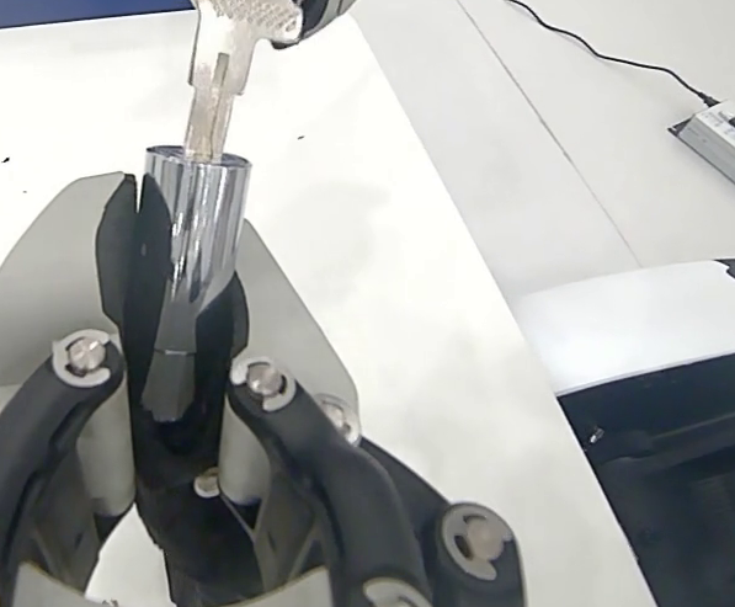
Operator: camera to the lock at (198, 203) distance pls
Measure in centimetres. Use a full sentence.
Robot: From the viewpoint of this photo, the lock at (198, 203) is 9.2cm away.
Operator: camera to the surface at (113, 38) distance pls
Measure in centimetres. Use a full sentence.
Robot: From the viewpoint of this photo, the surface at (113, 38) is 53.0cm away.
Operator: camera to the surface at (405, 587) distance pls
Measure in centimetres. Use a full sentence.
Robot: From the viewpoint of this photo, the surface at (405, 587) is 7.0cm away.
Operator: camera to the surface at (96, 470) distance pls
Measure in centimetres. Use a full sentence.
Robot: From the viewpoint of this photo, the surface at (96, 470) is 8.2cm away.
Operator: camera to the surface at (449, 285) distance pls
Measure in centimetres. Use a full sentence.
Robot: From the viewpoint of this photo, the surface at (449, 285) is 46.5cm away.
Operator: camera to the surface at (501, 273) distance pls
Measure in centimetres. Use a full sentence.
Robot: From the viewpoint of this photo, the surface at (501, 273) is 127.4cm away.
